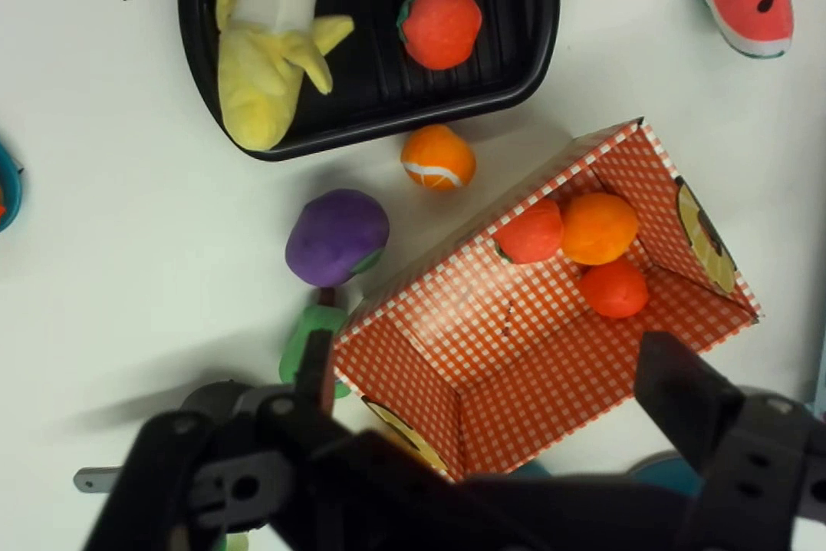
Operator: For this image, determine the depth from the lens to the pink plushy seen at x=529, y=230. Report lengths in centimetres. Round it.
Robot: 41
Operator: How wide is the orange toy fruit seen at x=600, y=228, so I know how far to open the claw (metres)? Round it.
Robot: 0.05
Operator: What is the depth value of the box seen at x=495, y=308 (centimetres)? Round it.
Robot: 49
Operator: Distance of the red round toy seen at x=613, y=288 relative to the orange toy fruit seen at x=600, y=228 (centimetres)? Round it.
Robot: 5
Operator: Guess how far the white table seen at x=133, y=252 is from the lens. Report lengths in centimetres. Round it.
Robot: 48
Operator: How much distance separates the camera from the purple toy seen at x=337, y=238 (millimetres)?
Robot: 410
